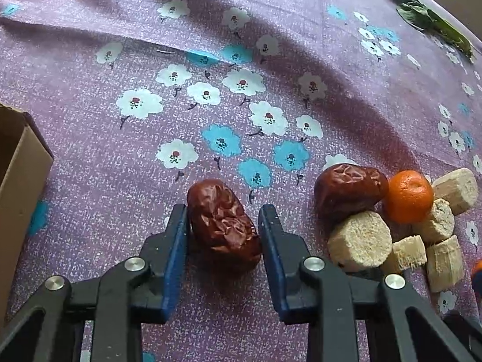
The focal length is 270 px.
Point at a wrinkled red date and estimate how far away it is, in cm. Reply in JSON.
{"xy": [221, 227], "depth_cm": 10.5}
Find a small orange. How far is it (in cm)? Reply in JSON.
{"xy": [410, 195], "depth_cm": 13.0}
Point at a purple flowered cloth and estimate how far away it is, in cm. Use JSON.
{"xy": [192, 43], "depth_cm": 19.0}
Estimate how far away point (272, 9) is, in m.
0.232
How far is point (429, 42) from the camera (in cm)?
28.7
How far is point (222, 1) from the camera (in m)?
0.194
